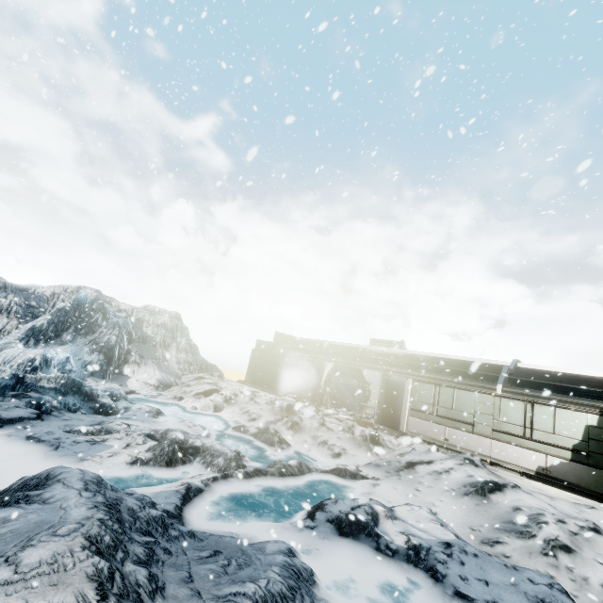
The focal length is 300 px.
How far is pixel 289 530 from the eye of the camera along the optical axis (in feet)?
20.6

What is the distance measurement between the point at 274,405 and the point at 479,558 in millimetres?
11287

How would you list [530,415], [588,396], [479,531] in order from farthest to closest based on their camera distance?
[588,396] → [530,415] → [479,531]

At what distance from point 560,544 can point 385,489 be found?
165 inches

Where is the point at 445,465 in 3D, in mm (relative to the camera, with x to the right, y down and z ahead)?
(5008, 5730, 10508)

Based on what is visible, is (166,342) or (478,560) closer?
(478,560)

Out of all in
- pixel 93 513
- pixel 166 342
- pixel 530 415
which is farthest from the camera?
pixel 166 342

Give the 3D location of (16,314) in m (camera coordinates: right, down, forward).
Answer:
(-18.91, 0.84, 20.00)

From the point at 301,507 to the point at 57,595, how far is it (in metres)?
6.93

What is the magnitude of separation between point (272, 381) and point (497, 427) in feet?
47.9

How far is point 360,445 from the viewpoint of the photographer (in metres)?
12.7

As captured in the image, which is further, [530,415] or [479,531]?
[530,415]

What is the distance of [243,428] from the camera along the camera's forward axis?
43.0 ft

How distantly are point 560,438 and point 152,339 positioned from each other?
25.1 metres

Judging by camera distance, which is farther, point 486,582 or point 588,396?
point 588,396

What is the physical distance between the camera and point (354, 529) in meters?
6.53

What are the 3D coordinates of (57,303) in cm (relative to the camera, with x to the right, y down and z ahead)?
(-1854, 18, 2286)

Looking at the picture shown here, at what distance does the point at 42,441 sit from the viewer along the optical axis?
25.7ft

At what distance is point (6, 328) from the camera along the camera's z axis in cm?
1895

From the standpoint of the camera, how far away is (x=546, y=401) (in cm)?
1191

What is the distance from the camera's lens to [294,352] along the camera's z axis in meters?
22.8

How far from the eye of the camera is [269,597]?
379 cm

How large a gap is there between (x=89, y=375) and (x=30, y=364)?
3.35 meters
